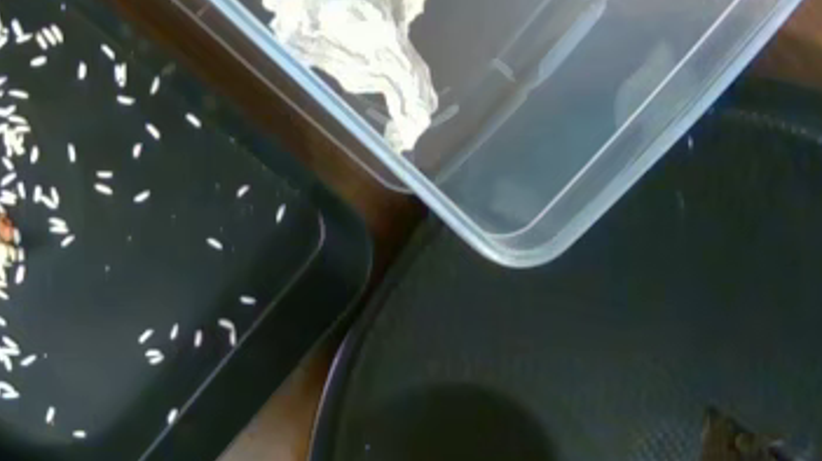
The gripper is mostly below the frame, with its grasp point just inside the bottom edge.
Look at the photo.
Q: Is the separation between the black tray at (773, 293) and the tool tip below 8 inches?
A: No
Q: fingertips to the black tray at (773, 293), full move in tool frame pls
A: Right 8.5 inches, down 5.4 inches, forward 9.3 inches
